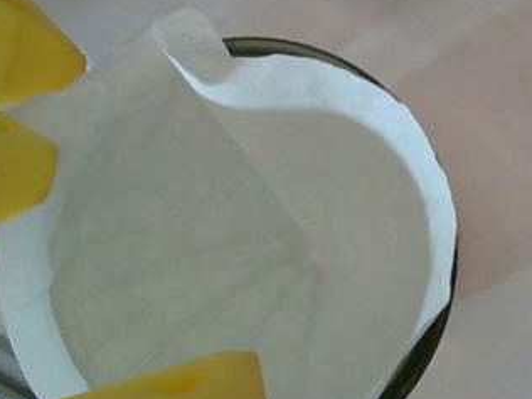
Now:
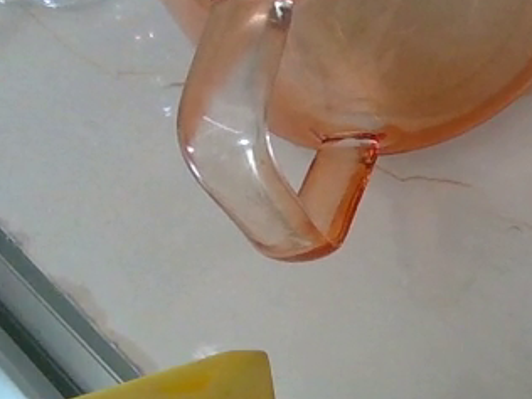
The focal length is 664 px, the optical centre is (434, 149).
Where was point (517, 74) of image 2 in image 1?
hidden
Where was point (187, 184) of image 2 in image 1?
hidden
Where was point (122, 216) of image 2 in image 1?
hidden
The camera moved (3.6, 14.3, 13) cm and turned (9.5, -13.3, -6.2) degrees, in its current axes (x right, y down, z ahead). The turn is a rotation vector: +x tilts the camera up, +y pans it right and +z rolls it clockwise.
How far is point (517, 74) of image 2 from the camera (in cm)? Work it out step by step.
Same point in image 1: hidden, so can't triangulate
Depth ≈ 16.0 cm
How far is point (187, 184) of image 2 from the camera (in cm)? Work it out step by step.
Same point in image 1: hidden, so can't triangulate
Depth ≈ 18.0 cm
